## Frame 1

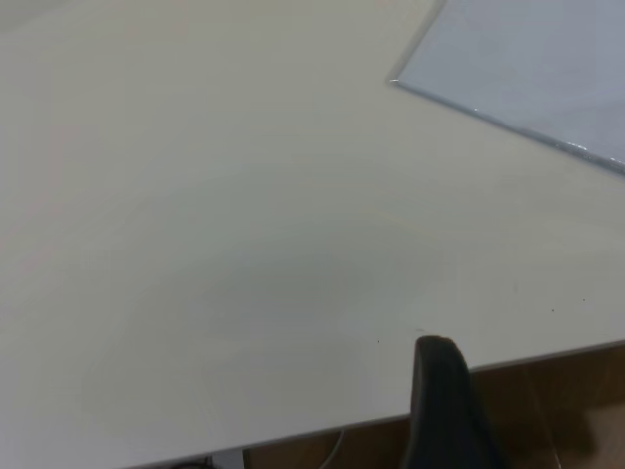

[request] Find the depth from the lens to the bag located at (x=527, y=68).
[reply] 571 mm.
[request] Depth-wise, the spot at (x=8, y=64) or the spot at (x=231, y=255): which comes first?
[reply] The spot at (x=231, y=255).
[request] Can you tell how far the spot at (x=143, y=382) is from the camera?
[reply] 479 mm.
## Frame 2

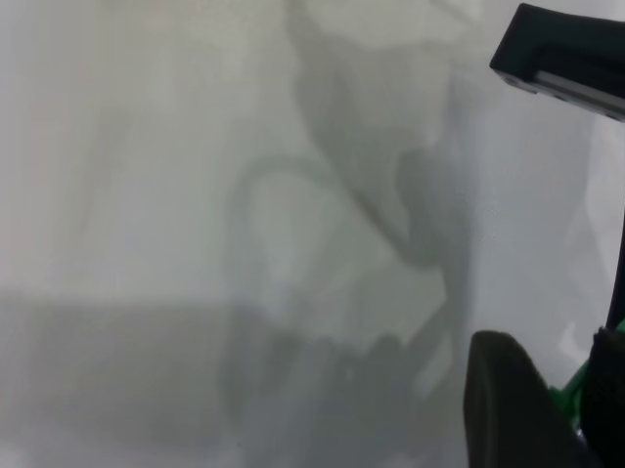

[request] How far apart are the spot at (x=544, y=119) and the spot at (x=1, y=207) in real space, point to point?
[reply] 206 mm.
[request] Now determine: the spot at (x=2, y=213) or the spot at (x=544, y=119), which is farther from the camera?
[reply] The spot at (x=544, y=119).
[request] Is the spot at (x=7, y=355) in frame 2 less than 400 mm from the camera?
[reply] Yep.
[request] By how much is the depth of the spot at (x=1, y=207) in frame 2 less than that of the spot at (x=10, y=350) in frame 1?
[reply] 332 mm.
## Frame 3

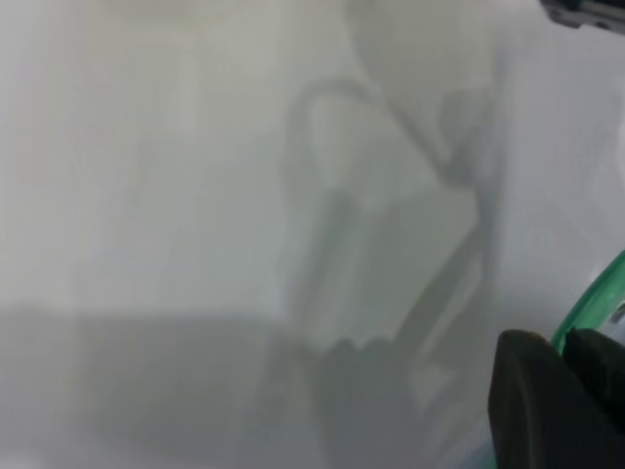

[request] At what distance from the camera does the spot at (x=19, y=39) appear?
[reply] 173 mm.
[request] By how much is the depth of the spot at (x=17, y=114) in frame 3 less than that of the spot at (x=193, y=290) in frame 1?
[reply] 339 mm.
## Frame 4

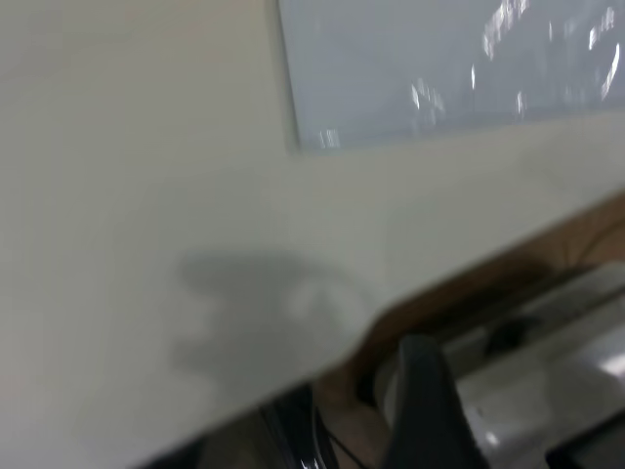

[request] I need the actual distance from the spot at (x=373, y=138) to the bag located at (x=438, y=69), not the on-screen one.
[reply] 81 mm.
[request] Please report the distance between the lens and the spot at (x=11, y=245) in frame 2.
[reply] 166 mm.
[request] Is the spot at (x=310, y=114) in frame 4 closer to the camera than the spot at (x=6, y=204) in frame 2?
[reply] Nope.
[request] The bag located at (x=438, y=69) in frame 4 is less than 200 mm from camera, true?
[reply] Nope.
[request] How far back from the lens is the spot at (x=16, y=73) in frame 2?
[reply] 176 mm.
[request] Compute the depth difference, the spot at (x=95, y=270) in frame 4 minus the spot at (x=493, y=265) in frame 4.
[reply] -748 mm.
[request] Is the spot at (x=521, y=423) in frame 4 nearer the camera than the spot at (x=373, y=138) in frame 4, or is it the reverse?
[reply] The spot at (x=373, y=138) in frame 4.
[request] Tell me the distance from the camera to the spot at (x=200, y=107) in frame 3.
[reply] 188 mm.
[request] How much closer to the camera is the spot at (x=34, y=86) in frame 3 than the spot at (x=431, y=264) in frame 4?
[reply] 347 mm.
